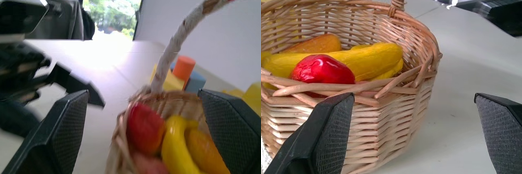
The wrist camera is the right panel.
Query: From this photo, how wide is the red fruit at [324, 69] (millimeters)?
Result: 18 millimeters
Query: The red fruit at [324, 69] — depth (millimeters)?
Result: 128 millimeters
Query: Depth reading at the banana at [361, 60] (millimeters)?
Result: 209 millimeters
Query: Give me a length estimate for the red fruit at [324, 69]. (in millimeters)
Result: 36 millimeters
